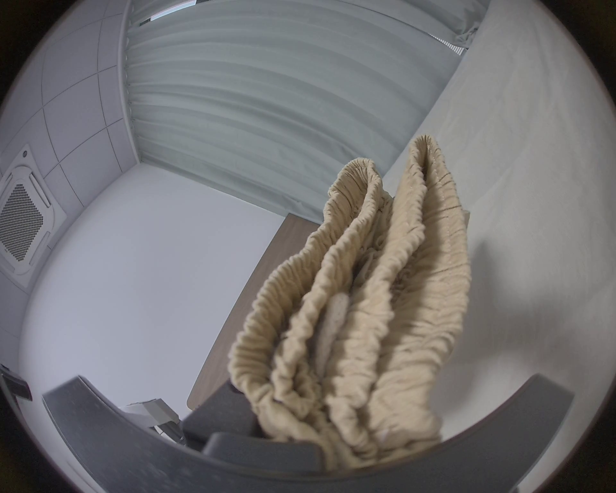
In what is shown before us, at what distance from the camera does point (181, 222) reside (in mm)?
1144

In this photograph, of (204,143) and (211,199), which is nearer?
(204,143)

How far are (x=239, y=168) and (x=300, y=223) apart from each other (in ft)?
2.169

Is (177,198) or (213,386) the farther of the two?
(177,198)

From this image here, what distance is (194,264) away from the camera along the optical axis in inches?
39.58

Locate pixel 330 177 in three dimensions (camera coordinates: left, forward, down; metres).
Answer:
(-0.157, 1.078, -0.472)

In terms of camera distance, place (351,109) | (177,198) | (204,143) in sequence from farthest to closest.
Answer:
1. (177,198)
2. (204,143)
3. (351,109)

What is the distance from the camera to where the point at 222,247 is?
3.730ft

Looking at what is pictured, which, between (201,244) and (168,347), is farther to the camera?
(201,244)

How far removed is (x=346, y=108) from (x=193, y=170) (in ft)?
4.546

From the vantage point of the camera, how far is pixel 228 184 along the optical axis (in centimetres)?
130.9

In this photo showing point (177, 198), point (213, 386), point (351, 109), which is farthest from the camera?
point (177, 198)

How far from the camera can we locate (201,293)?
2.997ft

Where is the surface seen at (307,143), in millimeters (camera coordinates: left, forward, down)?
(0, 928, -638)

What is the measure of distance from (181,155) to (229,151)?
0.586 meters

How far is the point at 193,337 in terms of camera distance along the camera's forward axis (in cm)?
76.1

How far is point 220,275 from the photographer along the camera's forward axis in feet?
3.329

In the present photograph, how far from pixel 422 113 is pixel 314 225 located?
3.484 feet

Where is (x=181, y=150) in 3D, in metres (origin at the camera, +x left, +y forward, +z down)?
(1.144, 1.152, -0.877)

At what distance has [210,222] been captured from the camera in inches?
48.13

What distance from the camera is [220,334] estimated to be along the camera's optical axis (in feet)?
2.587

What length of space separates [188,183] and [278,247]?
1.161 metres

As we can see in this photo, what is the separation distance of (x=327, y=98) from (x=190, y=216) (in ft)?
4.279
